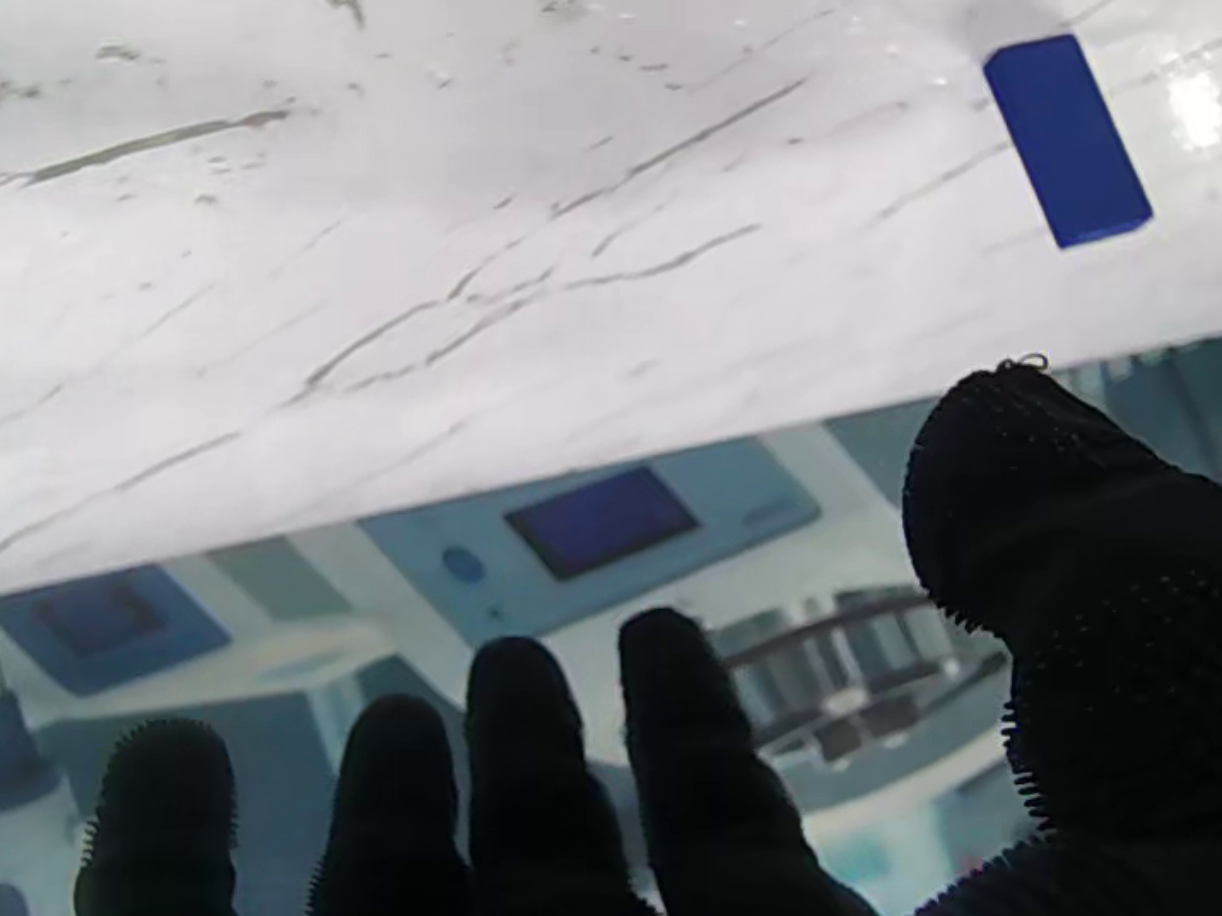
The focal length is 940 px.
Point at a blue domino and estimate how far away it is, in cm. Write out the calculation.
Pixel: (1045, 86)
Opposite edges: (1026, 44), (1108, 236)
Apparent span = sqrt((1108 - 1026)^2 + (236 - 44)^2) = 209 px
True span: about 4.2 cm
Depth = focal length * true span / apparent span = 940 * 4.2 / 209 = 18.9 cm
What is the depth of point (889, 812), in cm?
63.9
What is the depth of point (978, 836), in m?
0.66
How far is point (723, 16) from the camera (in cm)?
15.4
